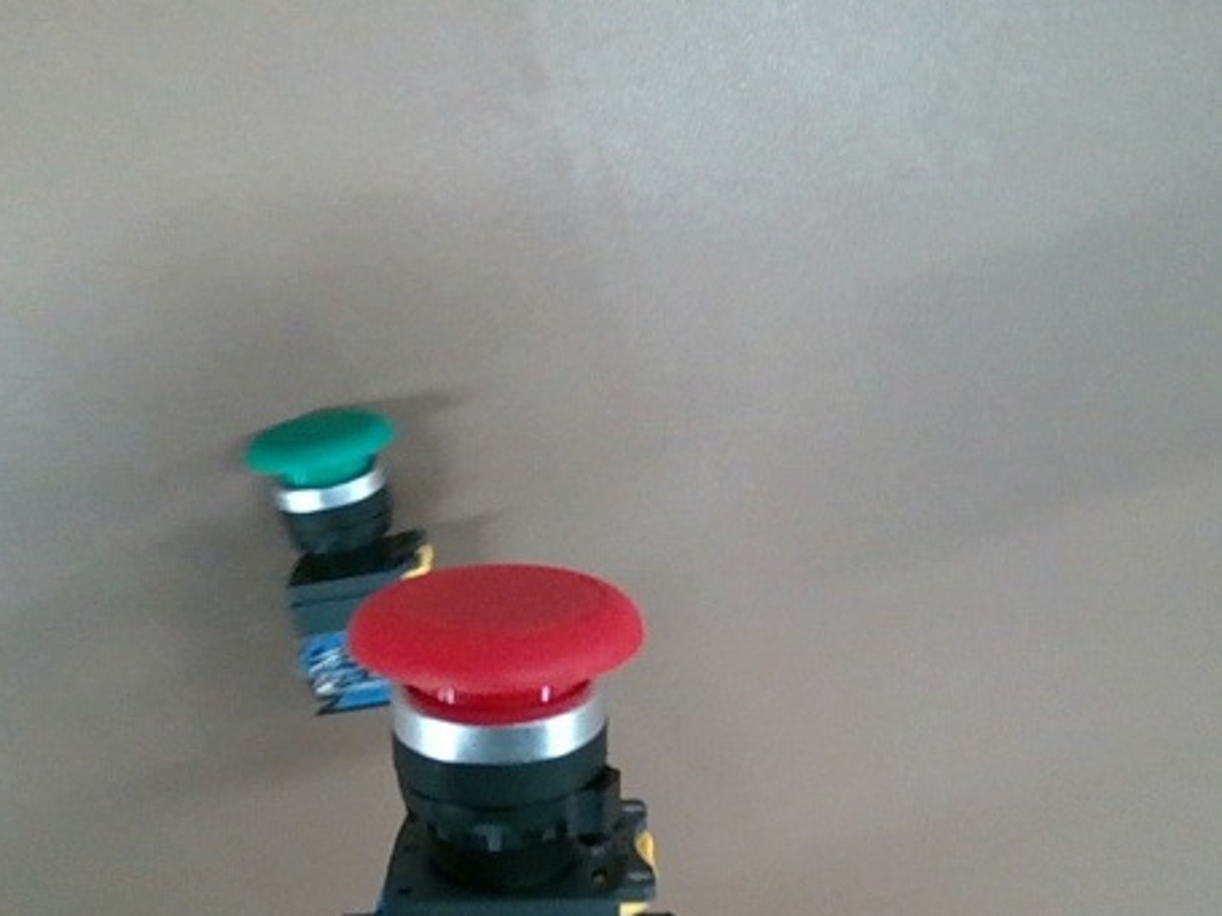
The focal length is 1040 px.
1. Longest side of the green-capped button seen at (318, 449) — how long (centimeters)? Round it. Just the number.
4
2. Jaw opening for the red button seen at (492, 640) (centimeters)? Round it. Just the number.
4
